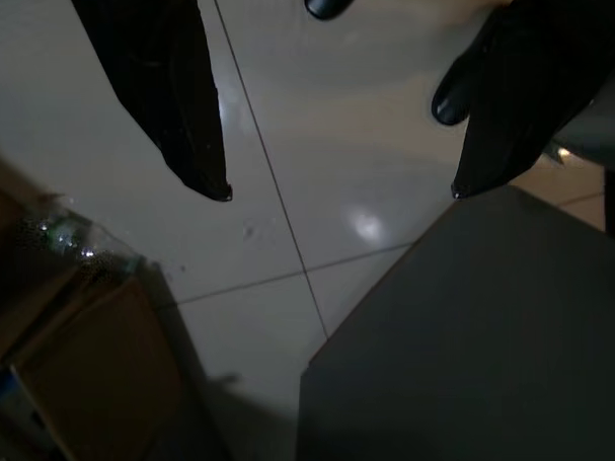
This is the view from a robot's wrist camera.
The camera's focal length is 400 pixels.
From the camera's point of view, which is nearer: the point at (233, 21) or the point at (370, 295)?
point at (233, 21)
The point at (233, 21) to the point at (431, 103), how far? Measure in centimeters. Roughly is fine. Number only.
33
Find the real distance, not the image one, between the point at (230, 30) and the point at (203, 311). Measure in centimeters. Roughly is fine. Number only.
52
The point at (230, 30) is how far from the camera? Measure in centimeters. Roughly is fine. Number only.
61
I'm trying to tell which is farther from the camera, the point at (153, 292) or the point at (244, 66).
point at (153, 292)
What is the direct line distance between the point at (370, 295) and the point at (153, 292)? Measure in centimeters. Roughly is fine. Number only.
43
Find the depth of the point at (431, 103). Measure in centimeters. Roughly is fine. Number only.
66
